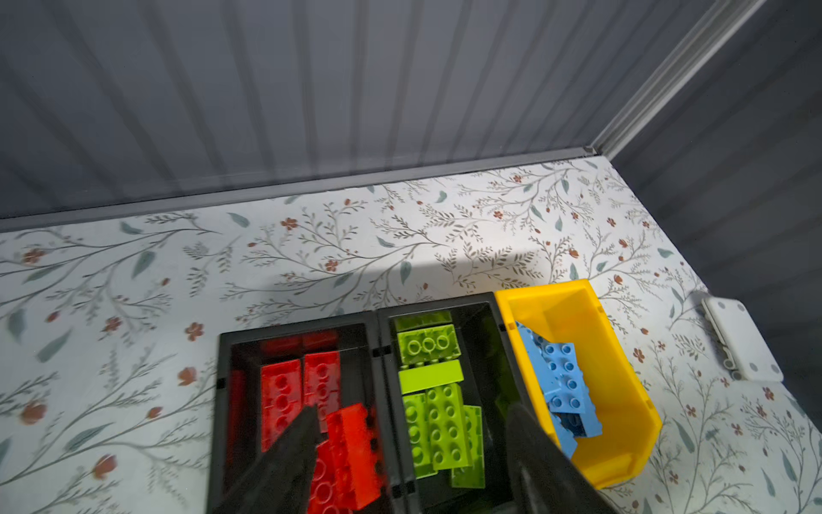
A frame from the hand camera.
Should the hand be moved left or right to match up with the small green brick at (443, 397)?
right
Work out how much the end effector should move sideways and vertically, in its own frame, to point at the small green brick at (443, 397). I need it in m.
right by 0.032 m, then down by 0.149 m
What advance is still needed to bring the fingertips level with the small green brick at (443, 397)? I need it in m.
0.127 m
